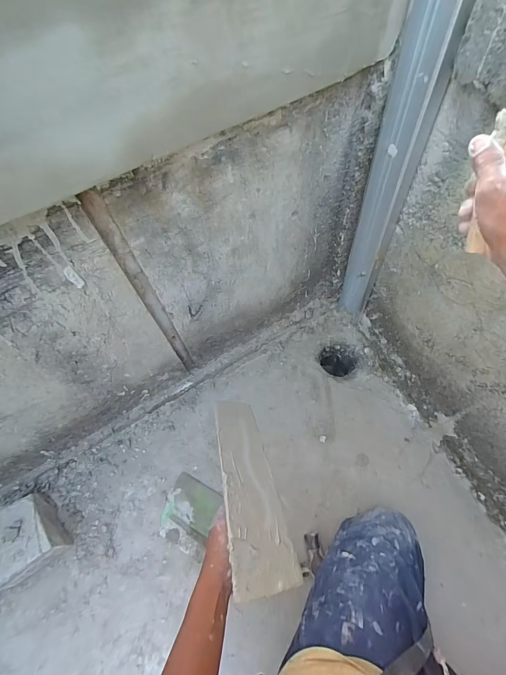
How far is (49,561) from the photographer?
0.717 m

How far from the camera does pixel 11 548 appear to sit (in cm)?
68.4

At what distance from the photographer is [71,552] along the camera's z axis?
0.730 metres

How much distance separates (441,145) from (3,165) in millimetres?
600

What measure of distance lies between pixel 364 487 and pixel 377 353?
35.5 centimetres

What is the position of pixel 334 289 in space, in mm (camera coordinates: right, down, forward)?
(236, -139, 891)

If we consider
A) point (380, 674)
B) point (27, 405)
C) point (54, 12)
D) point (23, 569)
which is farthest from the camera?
point (23, 569)

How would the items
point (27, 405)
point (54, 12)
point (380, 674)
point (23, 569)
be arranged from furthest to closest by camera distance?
point (23, 569) > point (27, 405) > point (380, 674) > point (54, 12)

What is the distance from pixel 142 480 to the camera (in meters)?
0.799

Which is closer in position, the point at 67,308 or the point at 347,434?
the point at 67,308

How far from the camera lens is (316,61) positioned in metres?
0.399

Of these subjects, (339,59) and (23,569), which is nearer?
(339,59)

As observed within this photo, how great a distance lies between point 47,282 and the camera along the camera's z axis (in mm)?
453

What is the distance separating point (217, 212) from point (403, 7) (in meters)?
0.362

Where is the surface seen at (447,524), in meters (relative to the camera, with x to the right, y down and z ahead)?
(0.444, 0.426, 0.702)

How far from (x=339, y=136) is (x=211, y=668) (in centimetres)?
81.4

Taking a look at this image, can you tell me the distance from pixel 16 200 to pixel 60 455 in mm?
684

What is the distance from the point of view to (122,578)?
69.9 centimetres

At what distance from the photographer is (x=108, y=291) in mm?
521

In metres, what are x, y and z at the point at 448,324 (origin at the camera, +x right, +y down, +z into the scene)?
(0.398, -0.026, 0.627)

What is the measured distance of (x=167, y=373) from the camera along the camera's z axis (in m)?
0.807

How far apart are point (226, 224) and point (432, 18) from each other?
392 mm

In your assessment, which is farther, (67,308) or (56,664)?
(56,664)
